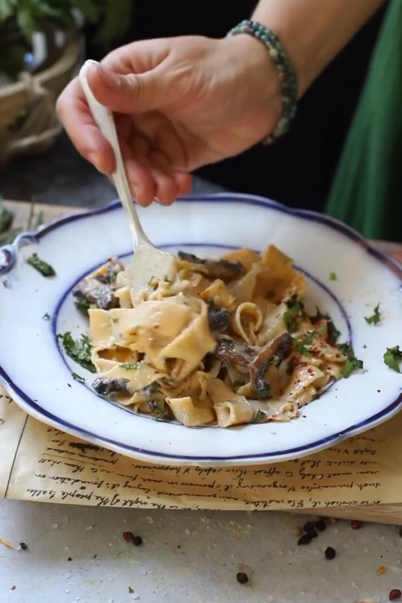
Query: Judge whether the sliced mushroom located at 267,360 lies more than 1000 millimetres away from the camera. (yes/no)
Result: No.
Query: Need depth of the beaded bracelet located at 282,72 from the camera.
Result: 656 millimetres.
Query: The cooked mushroom piece located at 215,266 is how far from the camera?
Result: 613 millimetres.
Query: The sliced mushroom located at 267,360 to the green herb garnish located at 78,349, how far?
Result: 107 millimetres.
Query: Checking: how far is the silver fork located at 143,245 from the cooked mushroom piece located at 215,266?
Result: 47 millimetres.
